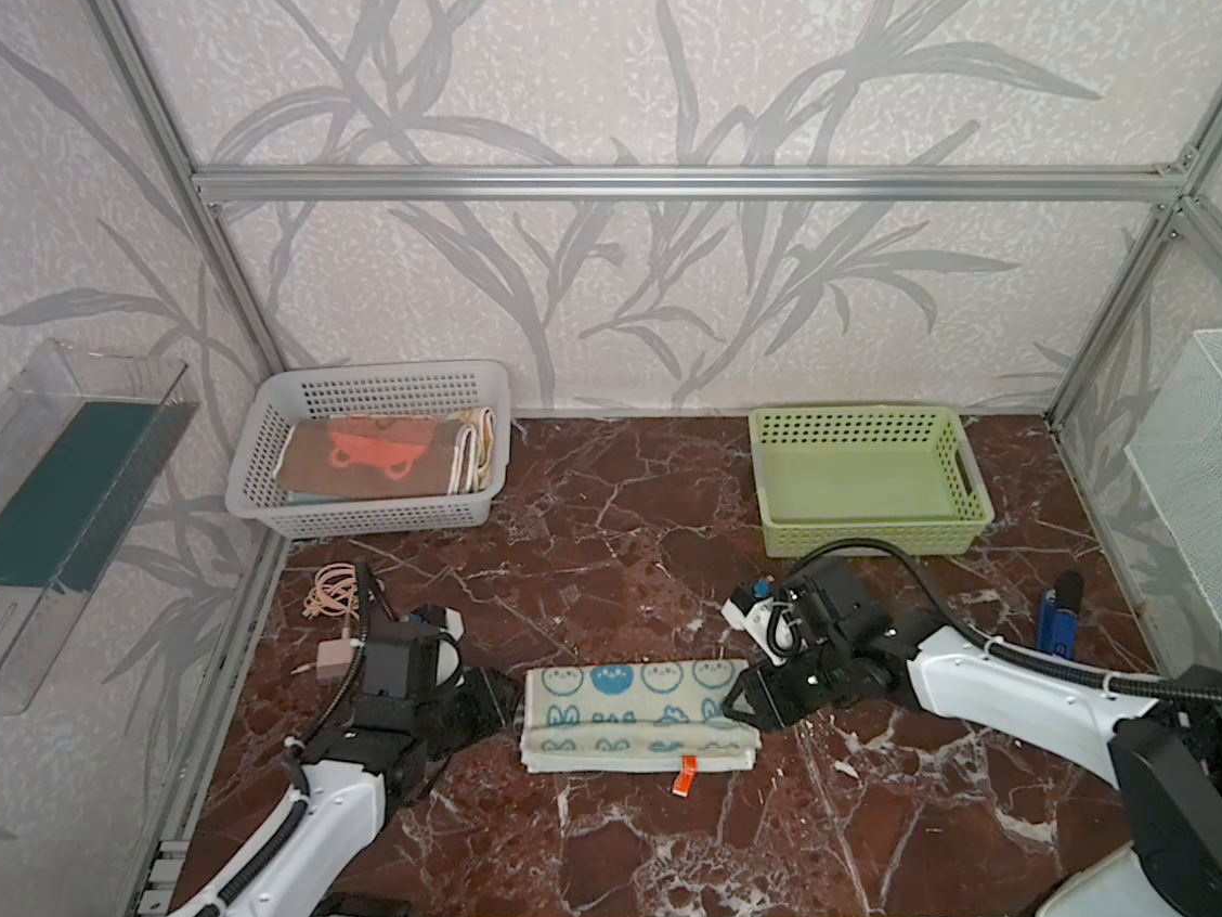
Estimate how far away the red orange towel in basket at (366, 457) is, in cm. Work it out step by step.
Real span: about 24.6 cm
Opposite edges: (278, 457), (453, 457)
Span in pixels = 453 - 278 = 175 px
Focal length: about 800 px
Distance = focal length * real span / span in pixels = 800 * 24.6 / 175 = 112.5 cm
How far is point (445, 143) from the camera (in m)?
0.956
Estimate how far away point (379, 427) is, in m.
1.131
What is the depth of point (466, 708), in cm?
77.6
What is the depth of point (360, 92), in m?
0.906
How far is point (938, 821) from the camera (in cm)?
86.1
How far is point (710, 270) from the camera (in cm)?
110.4
